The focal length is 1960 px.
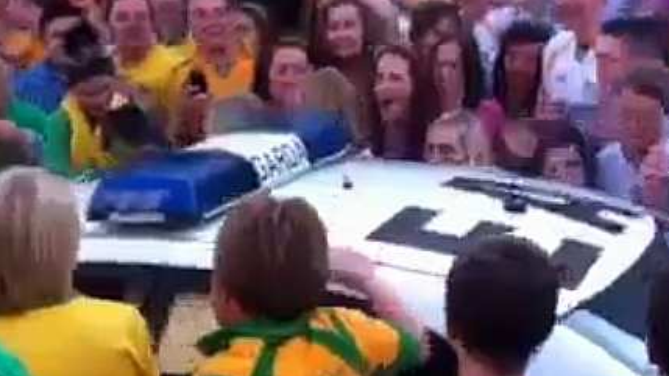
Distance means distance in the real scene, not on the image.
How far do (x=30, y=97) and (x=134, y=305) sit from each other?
10.2 ft

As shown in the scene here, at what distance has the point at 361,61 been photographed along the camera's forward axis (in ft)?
22.9

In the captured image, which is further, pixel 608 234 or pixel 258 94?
pixel 258 94

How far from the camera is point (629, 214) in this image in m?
4.94

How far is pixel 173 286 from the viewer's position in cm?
421

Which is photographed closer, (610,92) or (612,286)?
(612,286)

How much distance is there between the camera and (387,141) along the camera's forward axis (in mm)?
6321

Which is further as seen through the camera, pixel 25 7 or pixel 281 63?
pixel 25 7

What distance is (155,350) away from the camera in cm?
419

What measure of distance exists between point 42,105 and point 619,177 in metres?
2.21

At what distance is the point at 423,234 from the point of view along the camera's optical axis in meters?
4.38

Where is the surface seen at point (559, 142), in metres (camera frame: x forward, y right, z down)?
(6.05, 0.70, -0.14)

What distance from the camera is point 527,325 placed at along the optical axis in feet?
10.9

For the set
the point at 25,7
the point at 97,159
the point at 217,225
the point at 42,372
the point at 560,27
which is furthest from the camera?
the point at 25,7

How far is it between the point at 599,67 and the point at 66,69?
1988 mm

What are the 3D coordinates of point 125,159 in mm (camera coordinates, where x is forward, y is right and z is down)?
(5979, -637, -86)

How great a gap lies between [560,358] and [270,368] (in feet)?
2.32

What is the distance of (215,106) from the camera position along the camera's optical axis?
599cm

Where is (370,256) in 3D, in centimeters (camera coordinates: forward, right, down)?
(421, 8, 15)

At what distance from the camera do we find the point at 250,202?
12.1ft

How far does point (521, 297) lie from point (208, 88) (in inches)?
158

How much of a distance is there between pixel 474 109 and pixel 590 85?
53 centimetres

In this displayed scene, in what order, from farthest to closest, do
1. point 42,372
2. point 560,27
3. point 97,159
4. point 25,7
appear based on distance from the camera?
point 25,7 → point 560,27 → point 97,159 → point 42,372
